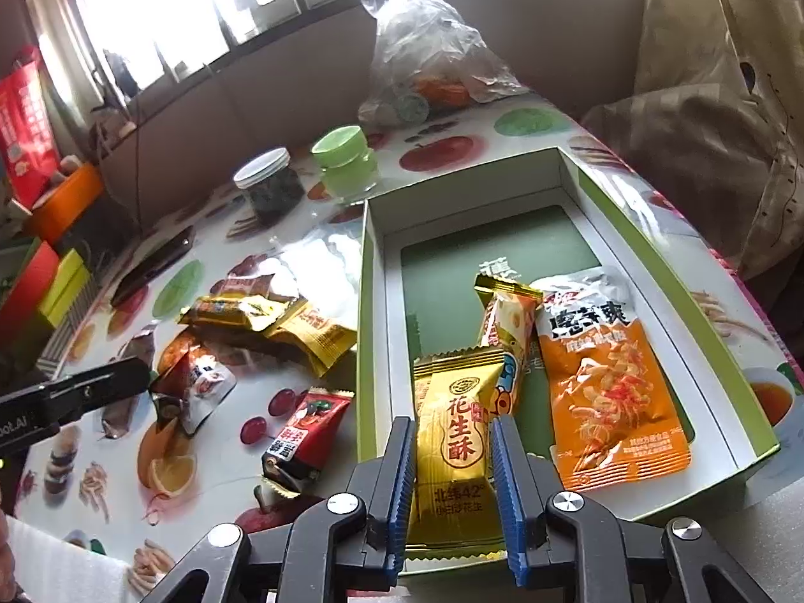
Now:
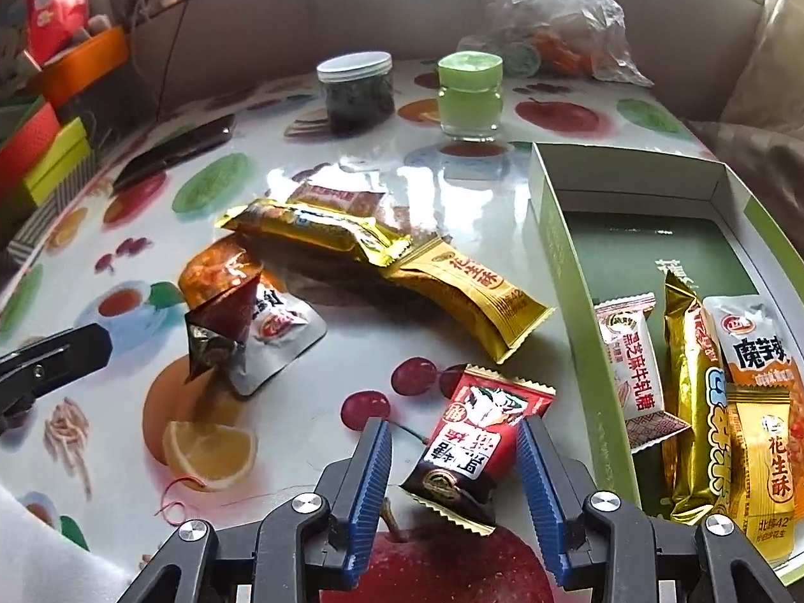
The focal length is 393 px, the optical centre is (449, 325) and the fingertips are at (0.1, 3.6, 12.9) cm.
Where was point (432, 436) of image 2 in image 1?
[275, 437]
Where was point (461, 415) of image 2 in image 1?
[293, 422]
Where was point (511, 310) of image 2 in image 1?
[330, 341]
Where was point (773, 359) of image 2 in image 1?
[598, 323]
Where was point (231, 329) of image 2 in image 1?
[178, 391]
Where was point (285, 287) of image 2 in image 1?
[217, 357]
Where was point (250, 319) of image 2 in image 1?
[190, 383]
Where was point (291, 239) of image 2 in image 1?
[216, 323]
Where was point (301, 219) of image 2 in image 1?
[218, 308]
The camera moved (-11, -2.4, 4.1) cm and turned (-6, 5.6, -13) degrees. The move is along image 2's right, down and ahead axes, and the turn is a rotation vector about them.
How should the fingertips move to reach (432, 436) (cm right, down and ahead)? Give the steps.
In image 1: (275, 437)
Lens distortion: too large to triangulate
Estimated depth ≈ 13.7 cm
Right of the camera = (x - centre x) × depth / focal length = (432 - 449) × 13.7 / 393 = -0.6 cm
Down from the camera = (y - centre y) × depth / focal length = (436 - 325) × 13.7 / 393 = 3.9 cm
Offset = (right, down, depth) - fingertips = (-0.6, 3.9, 13.7) - (0.1, 3.6, 12.9) = (-0.7, 0.3, 0.8) cm
Would the fingertips close on that exact spot? maybe
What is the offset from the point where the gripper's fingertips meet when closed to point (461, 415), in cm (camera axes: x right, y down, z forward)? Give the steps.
In image 1: (293, 422)
Lens distortion: too large to triangulate
Estimated depth ≈ 14.1 cm
Right of the camera = (x - centre x) × depth / focal length = (461 - 449) × 14.1 / 393 = 0.4 cm
Down from the camera = (y - centre y) × depth / focal length = (415 - 325) × 14.1 / 393 = 3.2 cm
Offset = (right, down, depth) - fingertips = (0.4, 3.2, 14.1) - (0.1, 3.6, 12.9) = (0.3, -0.4, 1.2) cm
Would the fingertips close on that exact spot? maybe
